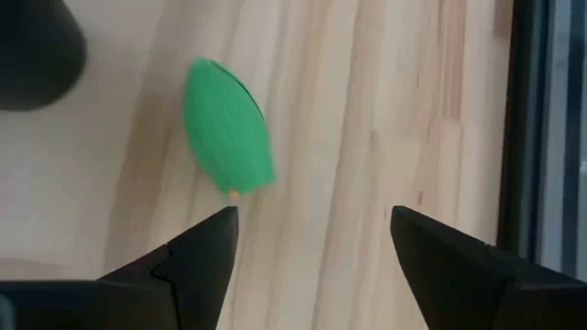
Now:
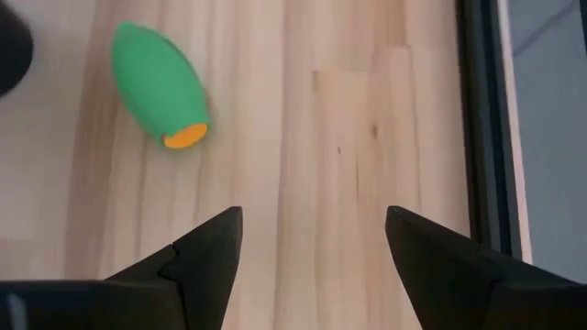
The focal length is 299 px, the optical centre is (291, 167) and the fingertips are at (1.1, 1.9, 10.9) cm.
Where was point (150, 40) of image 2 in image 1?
[226, 82]
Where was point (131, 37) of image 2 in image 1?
[208, 76]
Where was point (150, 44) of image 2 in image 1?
[226, 86]
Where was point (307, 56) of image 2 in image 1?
[367, 114]
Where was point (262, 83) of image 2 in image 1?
[321, 135]
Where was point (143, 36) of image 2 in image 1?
[220, 77]
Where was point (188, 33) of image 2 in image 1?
[253, 69]
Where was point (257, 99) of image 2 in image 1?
[314, 150]
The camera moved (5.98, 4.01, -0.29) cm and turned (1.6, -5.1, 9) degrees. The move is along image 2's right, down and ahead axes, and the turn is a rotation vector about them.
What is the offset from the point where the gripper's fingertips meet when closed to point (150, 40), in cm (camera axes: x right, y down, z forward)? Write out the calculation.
In image 1: (226, 82)
Lens distortion: small
With the camera's turn undone = (226, 82) rotated by (-1.6, 5.1, -9) degrees = (242, 101)
Shift in x = 242 − 150 = 92 px
Pixels from centre = 242 − 291 = -49 px
Depth = (focal length × move right − pixels from centre × move ahead) ÷ shift = (299 × 5.98 − (-49) × (-0.29)) ÷ 92 = (1788.02 − 14.21) ÷ 92 = 1773.81 ÷ 92 = 19.3 cm
Right of the camera = (x − centre x) × depth ÷ focal length = (150 − 291) × 19.3 ÷ 299 = -9.1 cm
Down from the camera = (y − centre y) × depth ÷ focal length = (40 − 167) × 19.3 ÷ 299 = -8.2 cm
Offset = (right, down, depth) − fingertips = (-9.1, -8.2, 19.3) − (1.1, 1.9, 10.9) = (-10.2, -10.1, 8.4) cm
Between the fingers? no
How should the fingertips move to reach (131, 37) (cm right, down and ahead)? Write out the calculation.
In image 1: (208, 76)
Lens distortion: small
With the camera's turn undone = (208, 76) rotated by (-1.6, 5.1, -9) degrees = (224, 99)
Shift in x = 224 − 131 = 93 px
Pixels from centre = 224 − 291 = -67 px
Depth = (focal length × move right − pixels from centre × move ahead) ÷ shift = (299 × 5.98 − (-67) × (-0.29)) ÷ 93 = (1788.02 − 19.43) ÷ 93 = 1768.59 ÷ 93 = 19.0 cm
Right of the camera ≈ -10.3 cm
Down from the camera ≈ -8.4 cm
Offset = (right, down, depth) − fingertips = (-10.3, -8.4, 19.0) − (1.1, 1.9, 10.9) = (-11.4, -10.3, 8.1) cm
Between the fingers? no
